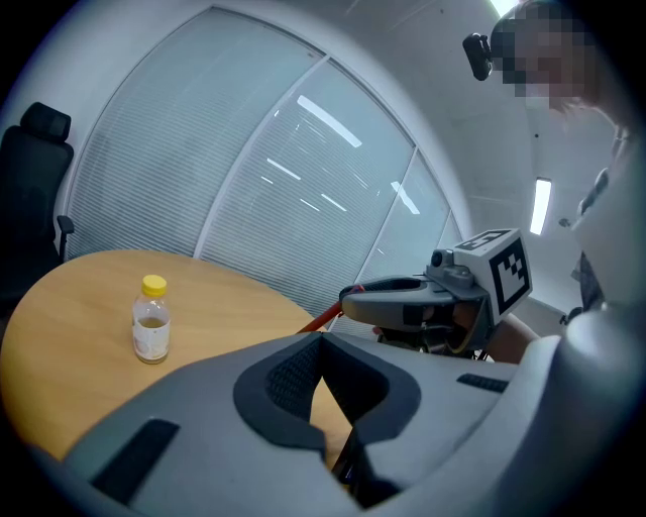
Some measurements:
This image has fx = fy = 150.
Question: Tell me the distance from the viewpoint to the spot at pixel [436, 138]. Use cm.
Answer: 125.3 centimetres

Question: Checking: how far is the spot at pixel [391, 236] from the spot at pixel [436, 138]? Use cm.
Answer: 140.5 centimetres

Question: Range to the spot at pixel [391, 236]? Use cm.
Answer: 129.1 centimetres

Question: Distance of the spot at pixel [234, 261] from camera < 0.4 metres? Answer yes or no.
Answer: no

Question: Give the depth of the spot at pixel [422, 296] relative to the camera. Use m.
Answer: 0.123 metres

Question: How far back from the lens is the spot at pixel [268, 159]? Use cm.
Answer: 73.7 centimetres

